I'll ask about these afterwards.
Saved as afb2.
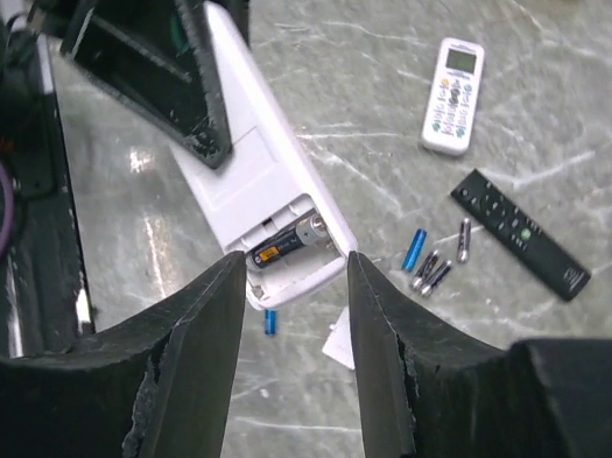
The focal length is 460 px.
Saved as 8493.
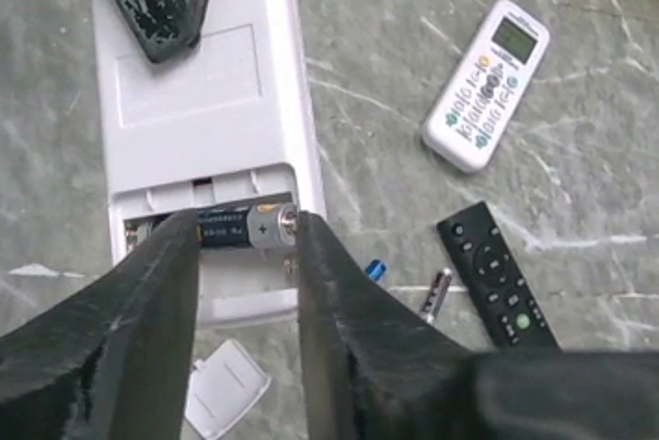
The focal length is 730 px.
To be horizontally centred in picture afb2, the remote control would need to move left.
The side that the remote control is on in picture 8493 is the right.
